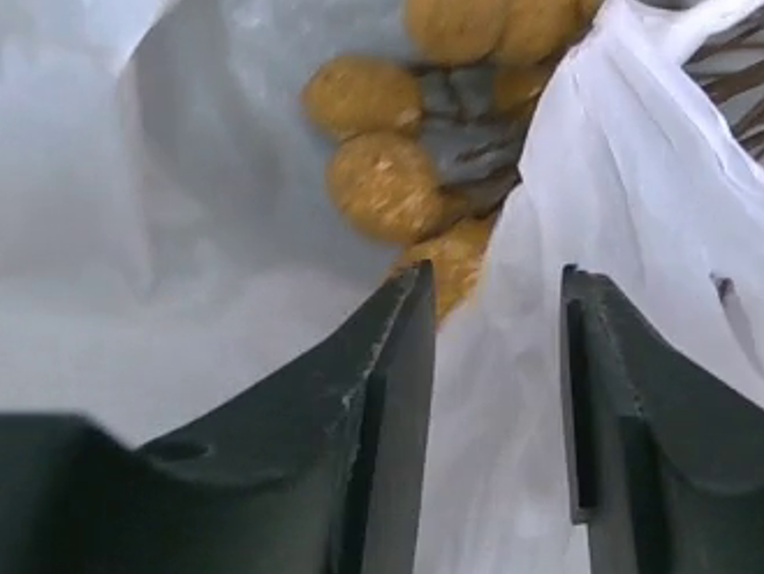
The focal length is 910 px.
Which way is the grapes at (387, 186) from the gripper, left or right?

It's left for the grapes at (387, 186).

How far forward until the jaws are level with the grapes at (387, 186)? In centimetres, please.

Approximately 4.7 cm.

